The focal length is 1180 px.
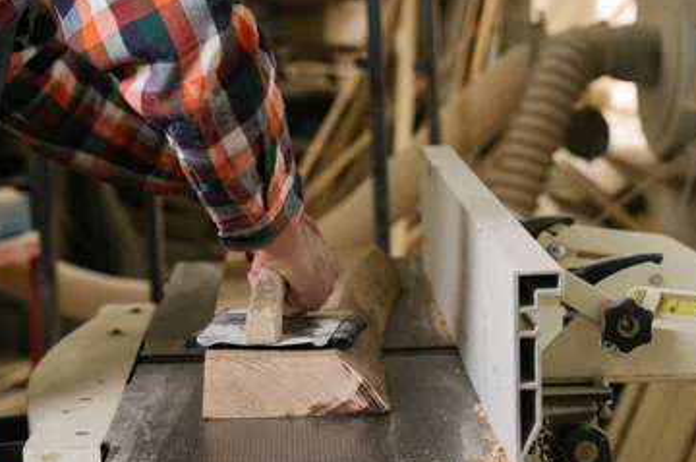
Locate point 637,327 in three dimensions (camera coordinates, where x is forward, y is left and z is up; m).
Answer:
(1.04, -0.25, -0.09)

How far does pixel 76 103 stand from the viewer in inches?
54.5

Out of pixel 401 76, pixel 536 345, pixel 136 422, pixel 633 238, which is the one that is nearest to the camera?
pixel 536 345

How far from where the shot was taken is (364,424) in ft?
3.44

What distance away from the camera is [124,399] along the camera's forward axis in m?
1.13

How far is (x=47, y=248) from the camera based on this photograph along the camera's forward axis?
276cm

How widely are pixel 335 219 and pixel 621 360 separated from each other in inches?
78.8

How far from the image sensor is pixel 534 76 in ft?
8.19

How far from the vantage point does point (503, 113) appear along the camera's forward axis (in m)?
2.91

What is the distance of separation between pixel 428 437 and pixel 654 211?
184 centimetres

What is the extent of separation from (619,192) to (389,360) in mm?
1780

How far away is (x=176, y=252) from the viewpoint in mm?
4782

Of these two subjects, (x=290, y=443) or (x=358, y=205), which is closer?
(x=290, y=443)

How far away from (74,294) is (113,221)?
0.96m

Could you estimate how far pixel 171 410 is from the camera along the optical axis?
1.09 meters

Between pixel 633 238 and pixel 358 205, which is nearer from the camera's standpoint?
pixel 633 238

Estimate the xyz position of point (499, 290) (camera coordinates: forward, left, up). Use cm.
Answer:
(93, -12, -5)

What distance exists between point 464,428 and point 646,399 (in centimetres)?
119

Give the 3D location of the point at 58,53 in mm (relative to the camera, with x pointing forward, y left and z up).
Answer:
(1365, 333, 205)

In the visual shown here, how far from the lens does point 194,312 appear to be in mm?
1447

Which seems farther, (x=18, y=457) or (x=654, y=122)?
(x=654, y=122)

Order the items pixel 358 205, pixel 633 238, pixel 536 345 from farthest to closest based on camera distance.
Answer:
pixel 358 205, pixel 633 238, pixel 536 345

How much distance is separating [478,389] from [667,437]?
103 cm
